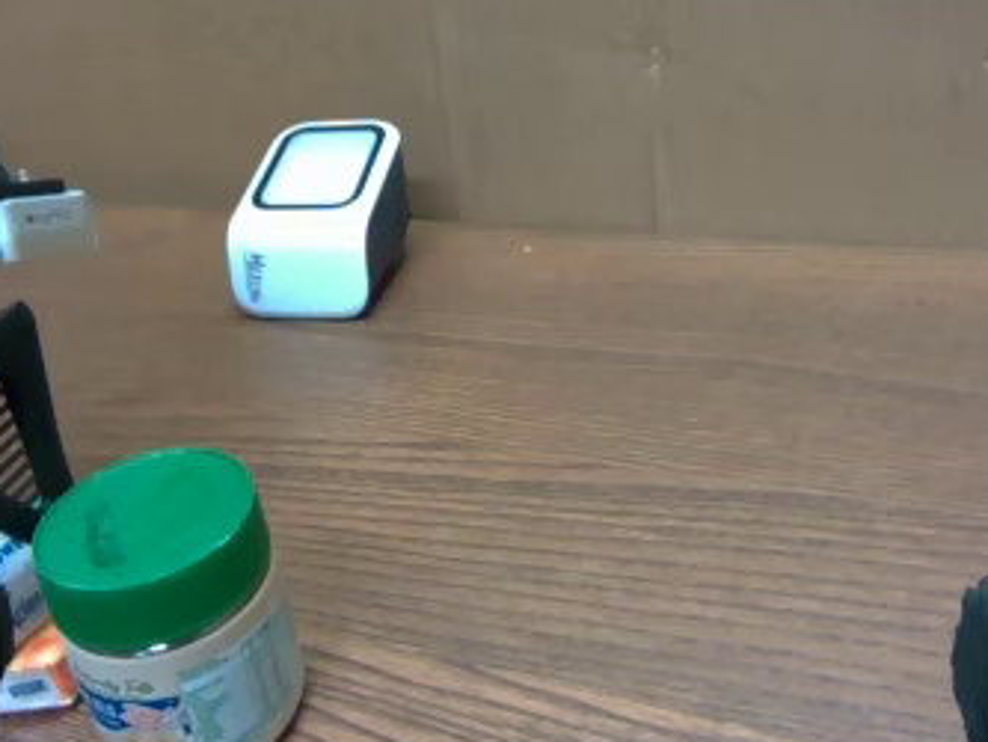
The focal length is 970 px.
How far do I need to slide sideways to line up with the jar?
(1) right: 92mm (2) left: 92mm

2

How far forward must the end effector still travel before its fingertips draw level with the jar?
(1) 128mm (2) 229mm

1

